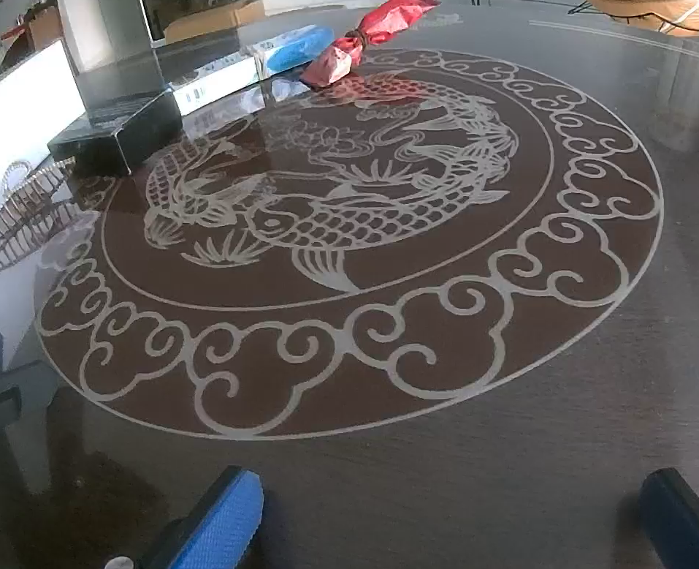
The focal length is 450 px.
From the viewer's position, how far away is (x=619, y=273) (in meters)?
0.145

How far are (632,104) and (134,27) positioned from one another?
3894 mm

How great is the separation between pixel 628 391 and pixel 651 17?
181.4 cm

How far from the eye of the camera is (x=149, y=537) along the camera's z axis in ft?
0.366

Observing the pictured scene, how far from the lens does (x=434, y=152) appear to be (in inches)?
8.48

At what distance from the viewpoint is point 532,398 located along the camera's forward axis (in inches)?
4.70

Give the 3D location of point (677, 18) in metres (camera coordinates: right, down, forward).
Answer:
(1.112, -1.057, 1.127)

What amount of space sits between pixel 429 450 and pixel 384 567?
0.114 ft

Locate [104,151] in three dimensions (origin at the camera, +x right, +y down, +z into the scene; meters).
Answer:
(-0.165, -0.090, 0.257)

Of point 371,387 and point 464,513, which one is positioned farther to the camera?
point 371,387

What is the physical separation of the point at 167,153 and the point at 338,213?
0.515 feet

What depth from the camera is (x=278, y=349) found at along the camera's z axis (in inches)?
5.85

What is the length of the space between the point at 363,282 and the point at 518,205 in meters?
0.074

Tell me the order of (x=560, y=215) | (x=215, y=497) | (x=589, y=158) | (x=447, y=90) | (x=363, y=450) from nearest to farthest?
1. (x=215, y=497)
2. (x=363, y=450)
3. (x=560, y=215)
4. (x=589, y=158)
5. (x=447, y=90)

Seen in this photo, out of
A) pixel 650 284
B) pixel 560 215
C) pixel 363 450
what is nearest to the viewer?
pixel 363 450

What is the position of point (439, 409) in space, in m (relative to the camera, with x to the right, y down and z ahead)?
(0.025, 0.035, 0.123)

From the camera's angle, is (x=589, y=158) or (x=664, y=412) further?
(x=589, y=158)

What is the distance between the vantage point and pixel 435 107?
252 mm

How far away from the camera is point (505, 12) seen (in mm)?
421

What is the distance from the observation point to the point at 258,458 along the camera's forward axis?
4.85 inches

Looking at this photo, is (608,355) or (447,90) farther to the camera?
(447,90)

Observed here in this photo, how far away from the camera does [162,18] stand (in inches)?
111.93

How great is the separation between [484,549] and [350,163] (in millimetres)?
180
